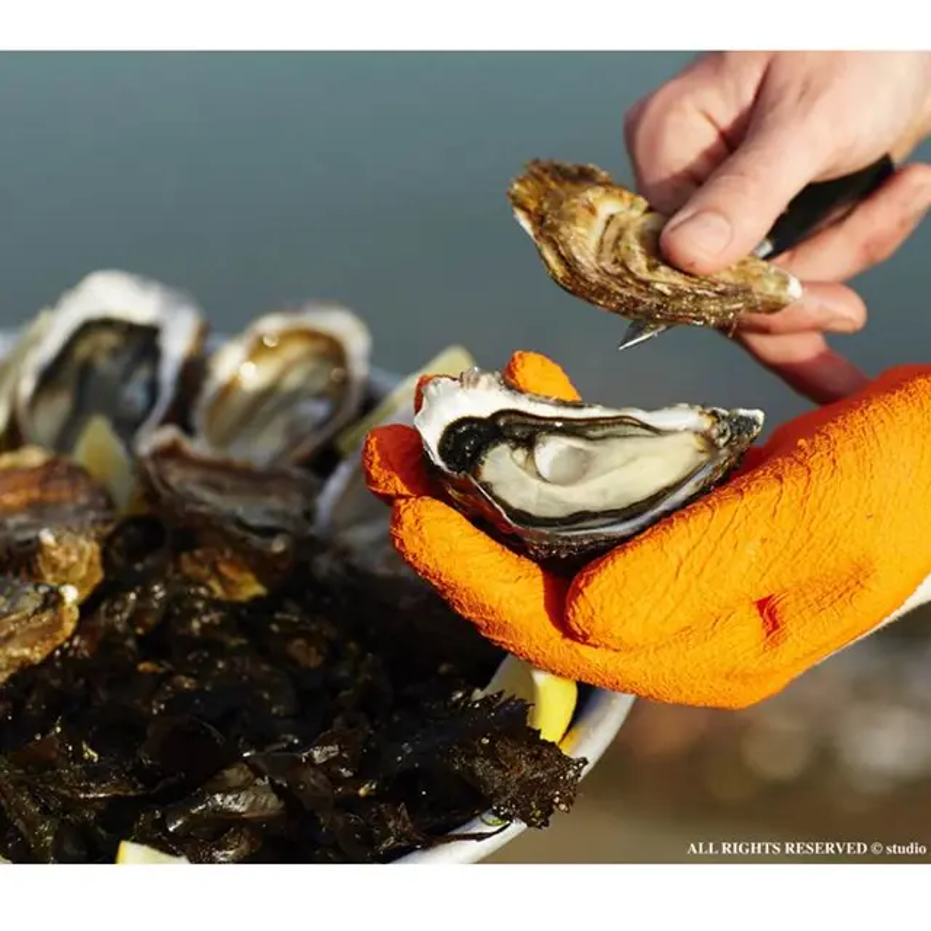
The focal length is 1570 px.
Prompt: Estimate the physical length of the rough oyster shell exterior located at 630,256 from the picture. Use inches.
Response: 3.4 in.

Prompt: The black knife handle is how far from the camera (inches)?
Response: 20.9 in.

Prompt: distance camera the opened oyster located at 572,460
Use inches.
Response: 16.3 in.

